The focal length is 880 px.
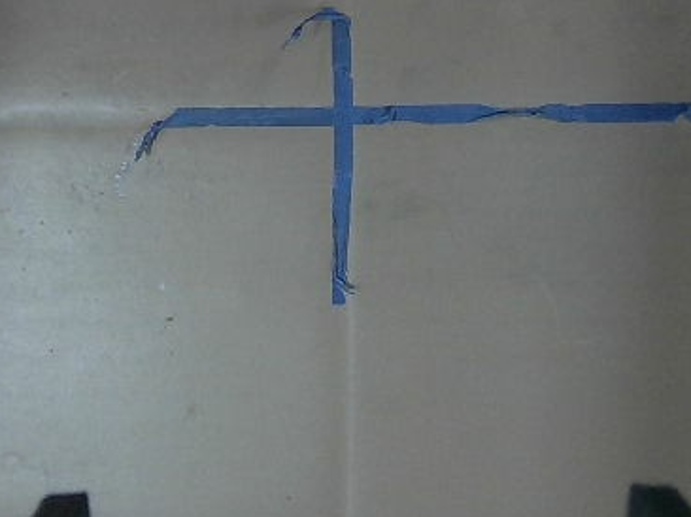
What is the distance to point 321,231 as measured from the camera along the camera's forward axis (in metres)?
0.47

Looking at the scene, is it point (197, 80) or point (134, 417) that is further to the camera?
point (134, 417)

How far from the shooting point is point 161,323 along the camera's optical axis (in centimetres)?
47.8

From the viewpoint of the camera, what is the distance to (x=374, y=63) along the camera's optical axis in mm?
454

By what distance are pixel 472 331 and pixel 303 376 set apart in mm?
95

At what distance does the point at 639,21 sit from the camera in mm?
455

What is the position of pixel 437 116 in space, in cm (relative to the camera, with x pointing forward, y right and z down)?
(46.1, 4.8, -7.5)

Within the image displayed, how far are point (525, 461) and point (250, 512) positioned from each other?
0.15 m

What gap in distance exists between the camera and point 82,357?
0.48m

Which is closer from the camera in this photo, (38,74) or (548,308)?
(38,74)

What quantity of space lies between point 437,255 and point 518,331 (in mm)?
61

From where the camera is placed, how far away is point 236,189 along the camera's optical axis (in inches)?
18.30

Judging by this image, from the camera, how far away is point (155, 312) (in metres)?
0.48

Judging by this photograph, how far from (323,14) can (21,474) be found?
11.97 inches

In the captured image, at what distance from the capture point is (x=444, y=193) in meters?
0.47

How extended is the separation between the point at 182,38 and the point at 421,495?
0.925 feet

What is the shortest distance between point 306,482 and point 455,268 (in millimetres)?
145

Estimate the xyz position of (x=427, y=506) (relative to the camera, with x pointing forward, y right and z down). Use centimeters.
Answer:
(50.3, 4.5, 13.7)

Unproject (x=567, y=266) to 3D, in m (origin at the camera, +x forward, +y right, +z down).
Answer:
(0.480, 0.118, 0.004)

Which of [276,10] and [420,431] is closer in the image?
[276,10]

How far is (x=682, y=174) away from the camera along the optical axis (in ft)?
1.55
